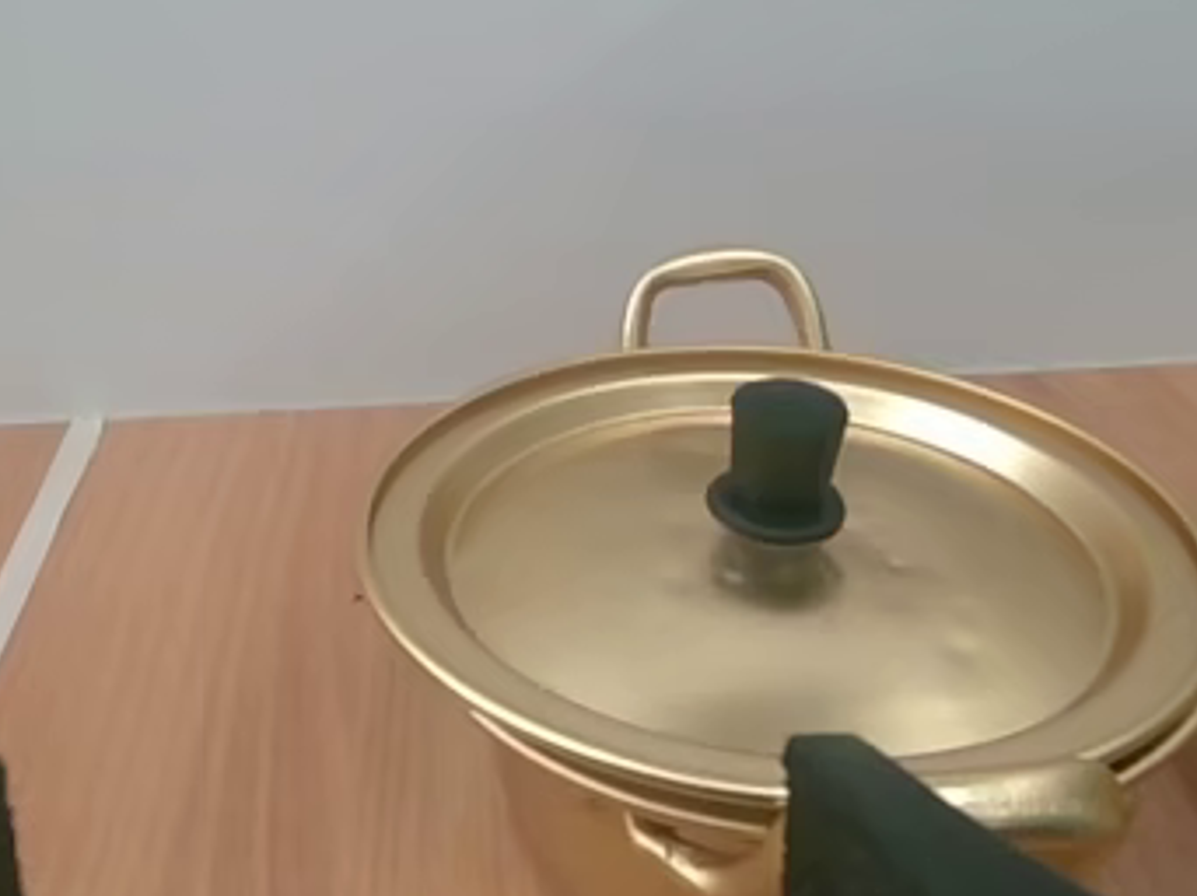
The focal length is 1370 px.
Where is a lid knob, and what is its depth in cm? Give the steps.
Pixel: (775, 495)
Opposite edges: (777, 379), (777, 544)
Span in the image = 544 - 379 = 165 px
Physical span ~ 3.2 cm
Depth = focal length * physical span / span in the image = 1370 * 3.2 / 165 = 26.6 cm
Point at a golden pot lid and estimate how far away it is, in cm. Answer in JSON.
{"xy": [628, 547], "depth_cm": 27.6}
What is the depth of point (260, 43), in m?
0.42
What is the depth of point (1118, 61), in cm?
43.2
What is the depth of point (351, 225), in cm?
45.1
